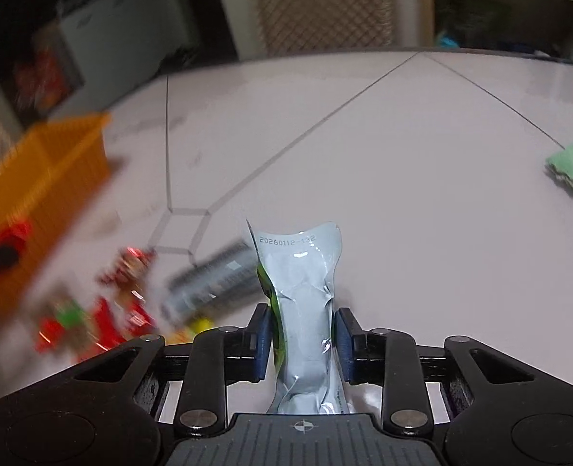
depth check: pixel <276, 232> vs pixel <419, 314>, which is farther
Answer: pixel <276, 232>
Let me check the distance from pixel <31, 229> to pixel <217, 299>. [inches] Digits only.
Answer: 8.9
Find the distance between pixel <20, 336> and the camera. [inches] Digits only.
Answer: 10.3
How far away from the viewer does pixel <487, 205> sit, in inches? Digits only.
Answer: 9.7
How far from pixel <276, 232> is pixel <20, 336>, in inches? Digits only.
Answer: 10.4
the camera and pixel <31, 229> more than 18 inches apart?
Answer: No
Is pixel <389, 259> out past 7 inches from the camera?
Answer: Yes
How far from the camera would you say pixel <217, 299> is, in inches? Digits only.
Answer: 8.8
